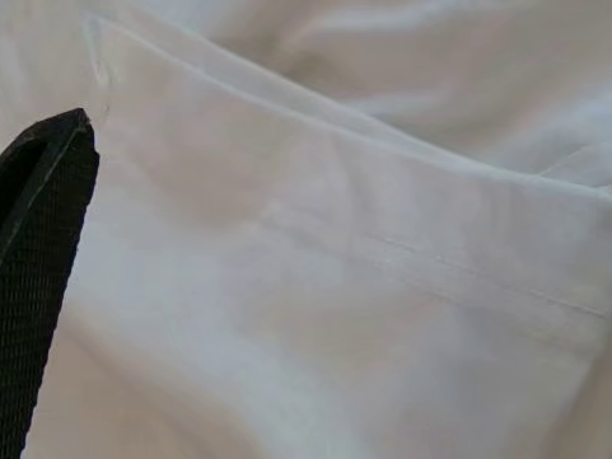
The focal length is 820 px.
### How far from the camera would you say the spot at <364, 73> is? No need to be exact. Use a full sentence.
Judging by eye, the spot at <364, 73> is 19 cm from the camera.

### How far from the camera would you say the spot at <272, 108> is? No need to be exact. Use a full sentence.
Judging by eye, the spot at <272, 108> is 19 cm from the camera.

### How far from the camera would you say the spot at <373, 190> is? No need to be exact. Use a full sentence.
Judging by eye, the spot at <373, 190> is 18 cm from the camera.

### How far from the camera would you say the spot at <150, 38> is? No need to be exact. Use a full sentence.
Judging by eye, the spot at <150, 38> is 21 cm from the camera.

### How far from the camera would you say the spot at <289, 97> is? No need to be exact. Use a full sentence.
Judging by eye, the spot at <289, 97> is 19 cm from the camera.

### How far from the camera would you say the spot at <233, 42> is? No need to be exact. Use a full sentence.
Judging by eye, the spot at <233, 42> is 21 cm from the camera.

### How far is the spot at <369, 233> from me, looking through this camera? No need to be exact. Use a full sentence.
The camera is separated from the spot at <369, 233> by 18 cm.

